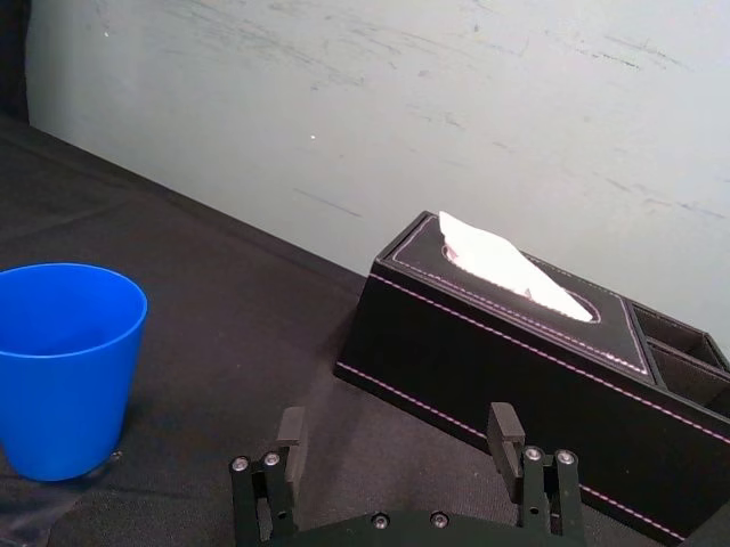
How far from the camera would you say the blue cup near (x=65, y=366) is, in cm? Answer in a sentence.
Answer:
The blue cup near (x=65, y=366) appears at a camera distance of 15.9 cm.
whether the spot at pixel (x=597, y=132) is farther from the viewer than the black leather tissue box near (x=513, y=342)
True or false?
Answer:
true
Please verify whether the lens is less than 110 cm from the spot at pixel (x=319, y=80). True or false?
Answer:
true
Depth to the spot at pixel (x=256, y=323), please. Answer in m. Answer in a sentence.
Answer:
The distance from the camera to the spot at pixel (x=256, y=323) is 0.338 m.
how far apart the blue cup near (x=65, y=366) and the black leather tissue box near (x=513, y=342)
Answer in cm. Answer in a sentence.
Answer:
The straight-line distance between the blue cup near (x=65, y=366) and the black leather tissue box near (x=513, y=342) is 21.8 cm.
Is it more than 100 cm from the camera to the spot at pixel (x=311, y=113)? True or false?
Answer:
false
